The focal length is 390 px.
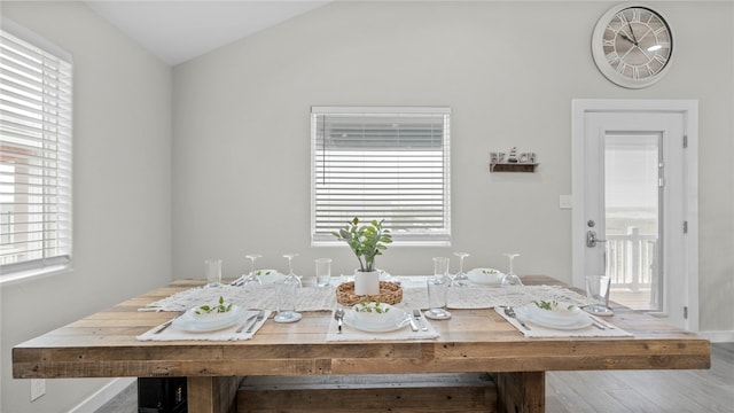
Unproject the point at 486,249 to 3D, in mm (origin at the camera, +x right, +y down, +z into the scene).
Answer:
(960, 344, 3107)

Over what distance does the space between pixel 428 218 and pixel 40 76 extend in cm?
254

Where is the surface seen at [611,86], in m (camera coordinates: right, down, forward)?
(1.96, -0.96, 3.11)

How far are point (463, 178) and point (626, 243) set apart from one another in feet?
4.76

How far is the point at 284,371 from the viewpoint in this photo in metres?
1.22

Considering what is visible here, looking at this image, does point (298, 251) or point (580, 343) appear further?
point (298, 251)

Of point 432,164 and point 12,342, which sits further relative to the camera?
point 432,164

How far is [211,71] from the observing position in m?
3.04

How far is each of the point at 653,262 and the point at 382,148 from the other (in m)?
2.41

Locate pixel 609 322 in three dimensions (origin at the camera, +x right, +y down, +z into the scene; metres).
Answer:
(0.90, 0.43, 1.44)

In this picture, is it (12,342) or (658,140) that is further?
(658,140)

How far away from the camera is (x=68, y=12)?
206 cm

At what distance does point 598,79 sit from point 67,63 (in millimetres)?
3605

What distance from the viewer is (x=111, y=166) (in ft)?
7.86

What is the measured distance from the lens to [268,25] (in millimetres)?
3035

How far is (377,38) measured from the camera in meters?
3.07

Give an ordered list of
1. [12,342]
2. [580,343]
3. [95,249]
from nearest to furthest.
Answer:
[580,343] < [12,342] < [95,249]

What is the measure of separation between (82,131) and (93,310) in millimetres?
1009

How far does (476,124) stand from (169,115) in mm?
2412

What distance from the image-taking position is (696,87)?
3.14 meters

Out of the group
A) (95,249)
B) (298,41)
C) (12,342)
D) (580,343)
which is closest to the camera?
(580,343)

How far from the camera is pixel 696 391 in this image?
2402mm

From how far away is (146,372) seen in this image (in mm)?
1206
